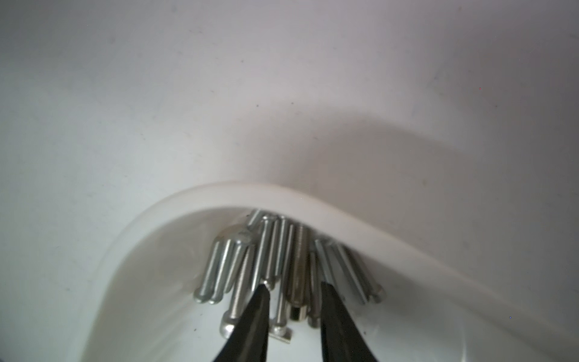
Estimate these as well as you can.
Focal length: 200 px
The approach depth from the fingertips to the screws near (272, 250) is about 1.6 cm.
